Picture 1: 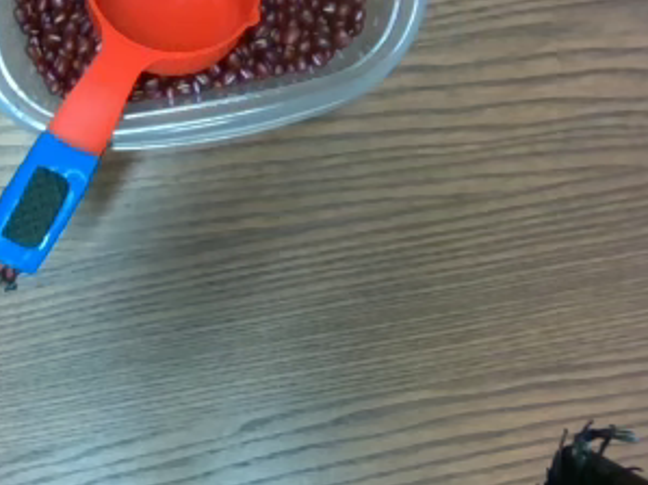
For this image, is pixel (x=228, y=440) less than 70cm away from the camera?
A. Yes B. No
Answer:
A
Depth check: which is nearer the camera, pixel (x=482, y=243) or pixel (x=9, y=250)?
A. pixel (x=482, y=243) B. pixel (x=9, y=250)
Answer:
B
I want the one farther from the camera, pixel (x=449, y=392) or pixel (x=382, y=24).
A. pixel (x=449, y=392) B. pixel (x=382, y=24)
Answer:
A
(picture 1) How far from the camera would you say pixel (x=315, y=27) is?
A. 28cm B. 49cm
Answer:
A
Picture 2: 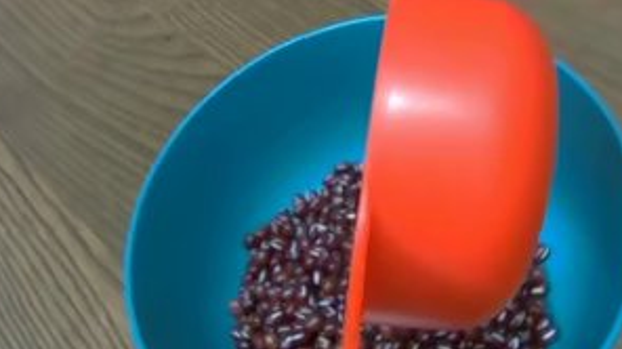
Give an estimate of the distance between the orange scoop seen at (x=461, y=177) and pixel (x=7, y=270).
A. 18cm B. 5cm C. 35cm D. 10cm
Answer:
C
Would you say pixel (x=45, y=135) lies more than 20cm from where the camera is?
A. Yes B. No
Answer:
A
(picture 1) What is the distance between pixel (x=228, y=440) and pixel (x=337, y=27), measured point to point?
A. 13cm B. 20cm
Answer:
B
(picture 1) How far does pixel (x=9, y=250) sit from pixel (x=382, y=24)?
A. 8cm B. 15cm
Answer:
B
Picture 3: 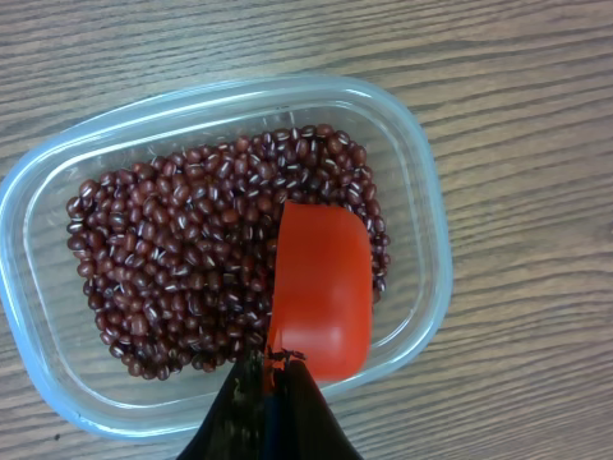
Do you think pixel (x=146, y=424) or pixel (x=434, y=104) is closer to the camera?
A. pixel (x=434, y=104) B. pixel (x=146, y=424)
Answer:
B
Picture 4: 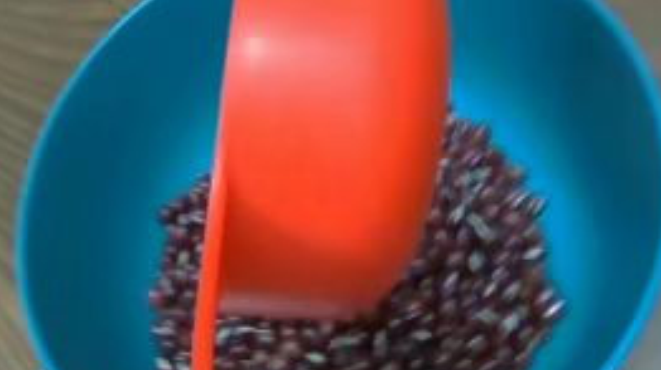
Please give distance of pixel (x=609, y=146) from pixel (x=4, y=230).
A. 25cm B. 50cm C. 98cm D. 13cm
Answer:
A
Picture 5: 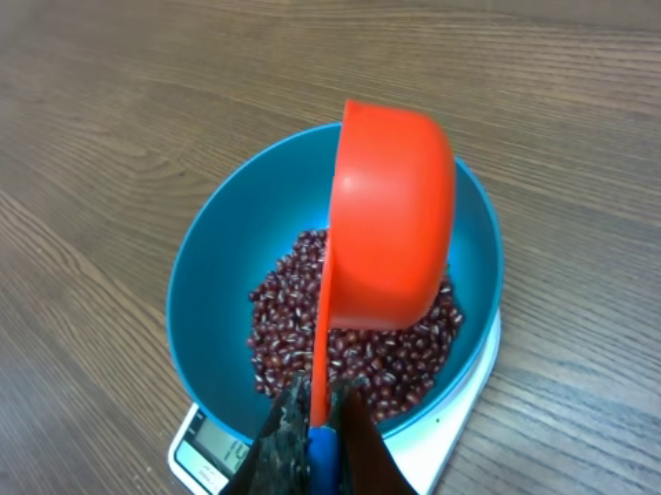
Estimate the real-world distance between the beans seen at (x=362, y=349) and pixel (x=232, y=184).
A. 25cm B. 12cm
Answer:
B
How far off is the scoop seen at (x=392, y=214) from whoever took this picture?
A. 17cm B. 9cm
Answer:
B
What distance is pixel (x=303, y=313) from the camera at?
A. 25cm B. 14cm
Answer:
A
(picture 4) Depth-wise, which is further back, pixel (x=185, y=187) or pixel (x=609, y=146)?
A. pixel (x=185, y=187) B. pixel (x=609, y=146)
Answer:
A
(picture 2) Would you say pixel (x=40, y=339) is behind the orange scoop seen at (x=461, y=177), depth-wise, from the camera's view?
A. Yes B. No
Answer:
A
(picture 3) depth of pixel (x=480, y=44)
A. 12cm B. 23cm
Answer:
B
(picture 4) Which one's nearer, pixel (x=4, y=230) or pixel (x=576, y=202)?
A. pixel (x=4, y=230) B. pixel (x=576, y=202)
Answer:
B
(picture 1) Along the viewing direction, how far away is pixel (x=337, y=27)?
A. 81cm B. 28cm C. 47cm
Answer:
B
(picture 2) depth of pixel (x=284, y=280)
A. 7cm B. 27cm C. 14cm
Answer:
B
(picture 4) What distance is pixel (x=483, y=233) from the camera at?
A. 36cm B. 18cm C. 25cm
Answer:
C
